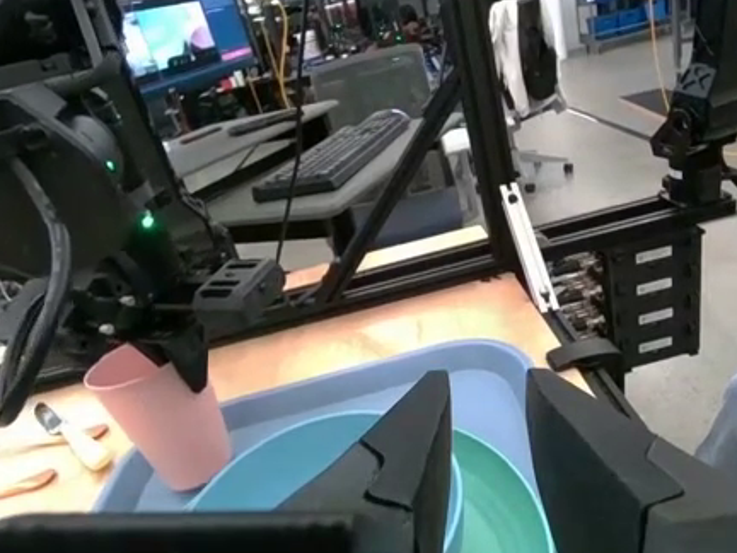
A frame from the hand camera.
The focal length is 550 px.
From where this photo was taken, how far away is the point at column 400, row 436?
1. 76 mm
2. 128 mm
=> 1. 76 mm
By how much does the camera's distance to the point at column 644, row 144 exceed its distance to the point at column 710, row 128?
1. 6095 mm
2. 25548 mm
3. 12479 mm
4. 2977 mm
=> 4. 2977 mm
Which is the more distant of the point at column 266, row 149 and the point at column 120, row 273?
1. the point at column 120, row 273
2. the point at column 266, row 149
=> 2. the point at column 266, row 149
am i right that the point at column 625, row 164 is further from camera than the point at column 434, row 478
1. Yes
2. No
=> 1. Yes
